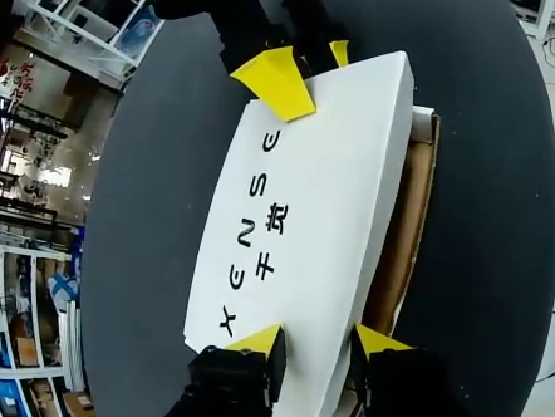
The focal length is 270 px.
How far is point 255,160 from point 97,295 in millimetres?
431

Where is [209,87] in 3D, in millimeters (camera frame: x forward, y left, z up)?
(304, 90, 152)

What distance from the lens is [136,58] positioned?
7.907ft

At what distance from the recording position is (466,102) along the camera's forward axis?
14.9cm

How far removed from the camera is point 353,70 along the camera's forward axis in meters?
0.124

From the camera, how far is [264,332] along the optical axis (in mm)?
101

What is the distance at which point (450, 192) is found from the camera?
14.7 centimetres

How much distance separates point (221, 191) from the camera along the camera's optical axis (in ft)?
0.585

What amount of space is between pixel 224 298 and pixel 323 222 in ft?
0.262

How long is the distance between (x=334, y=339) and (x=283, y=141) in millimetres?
103

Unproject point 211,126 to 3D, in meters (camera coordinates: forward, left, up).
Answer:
(0.279, 0.075, 0.091)

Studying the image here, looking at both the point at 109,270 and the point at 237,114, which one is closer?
the point at 237,114

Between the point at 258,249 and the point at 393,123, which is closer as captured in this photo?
the point at 393,123

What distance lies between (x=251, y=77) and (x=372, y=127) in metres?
0.067

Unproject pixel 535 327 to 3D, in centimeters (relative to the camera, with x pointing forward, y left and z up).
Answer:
(9.4, -16.1, -7.3)

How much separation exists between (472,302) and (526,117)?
0.471 ft

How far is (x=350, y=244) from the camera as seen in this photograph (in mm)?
98

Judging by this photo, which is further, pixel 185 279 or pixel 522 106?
pixel 185 279

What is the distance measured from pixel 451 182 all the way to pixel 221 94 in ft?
0.832

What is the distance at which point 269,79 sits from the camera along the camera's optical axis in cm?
12.6

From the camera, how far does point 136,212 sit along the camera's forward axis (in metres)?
0.334

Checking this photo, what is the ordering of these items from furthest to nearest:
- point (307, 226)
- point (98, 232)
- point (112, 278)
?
1. point (98, 232)
2. point (112, 278)
3. point (307, 226)

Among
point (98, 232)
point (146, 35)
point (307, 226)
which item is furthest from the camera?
point (146, 35)
